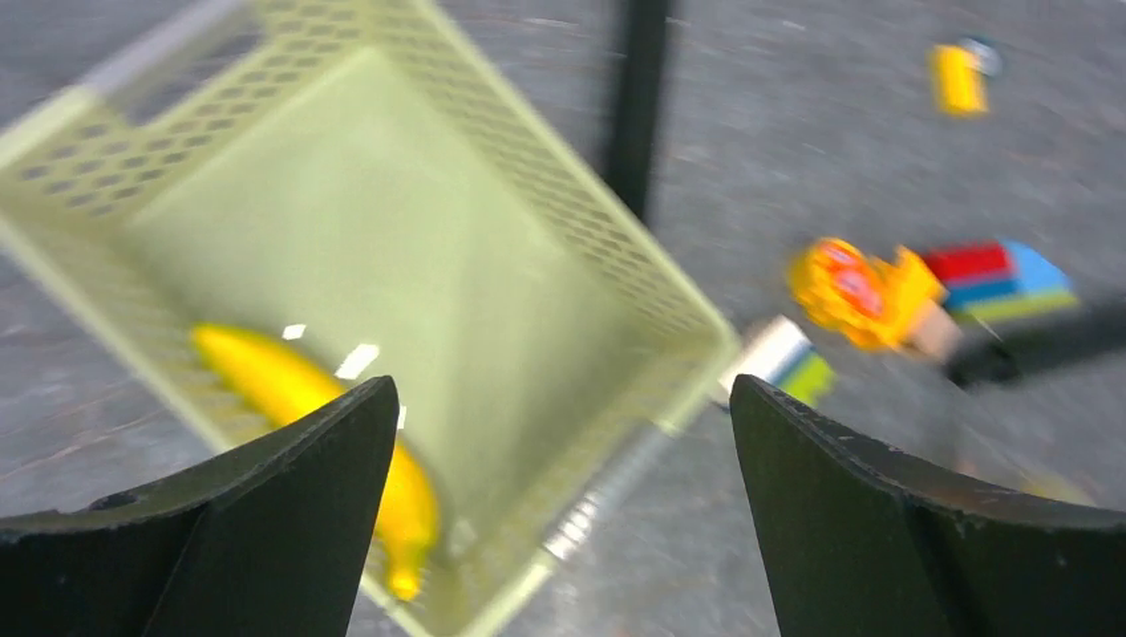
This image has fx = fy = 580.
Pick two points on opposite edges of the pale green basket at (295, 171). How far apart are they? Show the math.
Physical span ≈ 29.8 cm
Edge pixels: (135, 46), (614, 503)
Apparent span = √((614 − 135)² + (503 − 46)²) = 662 px
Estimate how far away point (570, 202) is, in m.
0.311
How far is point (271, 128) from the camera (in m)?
0.335
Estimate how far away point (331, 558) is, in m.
0.107
